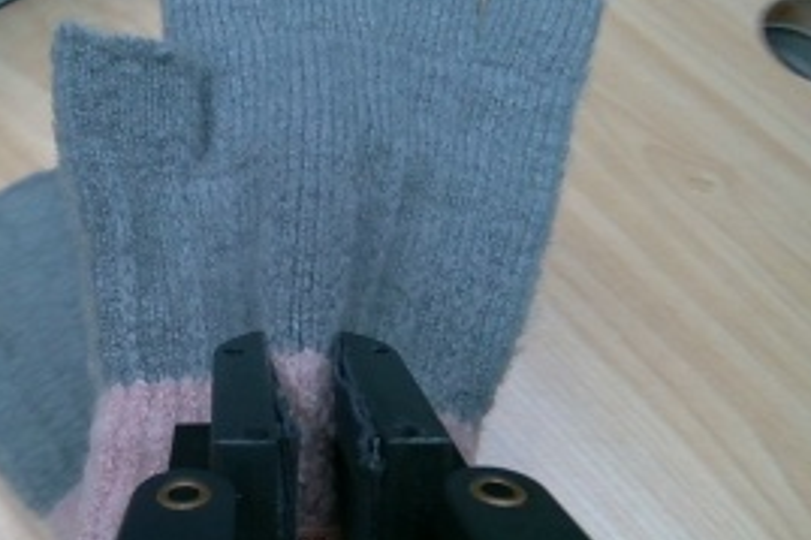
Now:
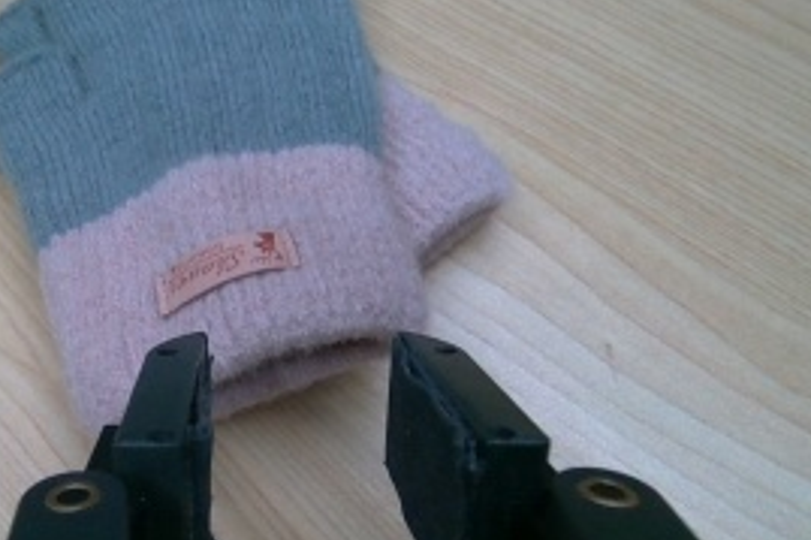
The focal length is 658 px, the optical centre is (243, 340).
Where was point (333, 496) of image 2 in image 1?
out of view
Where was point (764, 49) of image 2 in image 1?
[627, 392]
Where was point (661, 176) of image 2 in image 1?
hidden
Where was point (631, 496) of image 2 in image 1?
on the gripper
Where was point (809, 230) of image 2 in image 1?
out of view
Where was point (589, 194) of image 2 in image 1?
hidden
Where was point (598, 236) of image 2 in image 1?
out of view
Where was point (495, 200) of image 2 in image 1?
hidden
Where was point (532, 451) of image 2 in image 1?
on the gripper
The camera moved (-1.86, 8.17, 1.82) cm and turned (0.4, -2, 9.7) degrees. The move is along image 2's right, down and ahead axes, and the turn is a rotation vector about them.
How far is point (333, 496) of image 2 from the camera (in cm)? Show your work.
Match in image 1: out of view, so can't triangulate
Estimated depth ≈ 15.4 cm
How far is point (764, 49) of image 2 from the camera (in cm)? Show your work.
Match in image 1: (627, 392)
Lens distortion: small
With the camera's turn undone = (627, 392) rotated by (-0.4, 2, -9.7) degrees = (662, 329)
Parallax in y = 329 − 49 = 280 px
Pixels from centre = 329 − 340 = -11 px
Depth = (focal length × move down − pixels from centre × move ahead) / parallax = (658 × 8.17 − (-11) × 1.82) / 280 = (5375.86 − (-20.02)) / 280 = 5395.88 / 280 = 19.3 cm
